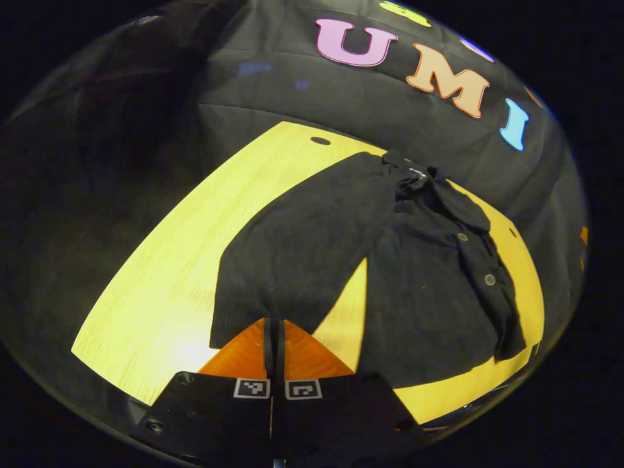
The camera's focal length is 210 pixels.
between the spot at pixel (383,195) and the spot at pixel (445,165) which is further from camera
Answer: The spot at pixel (445,165)
Depth of the spot at pixel (348,95) from the viewer, in centimetres?
Answer: 59.0 centimeters
distance camera the spot at pixel (441,244)
Give it in centimetres.
Answer: 25.6 centimeters
The spot at pixel (441,244) to the spot at pixel (375,161), how far, in centimetres?
Answer: 24.4 centimeters
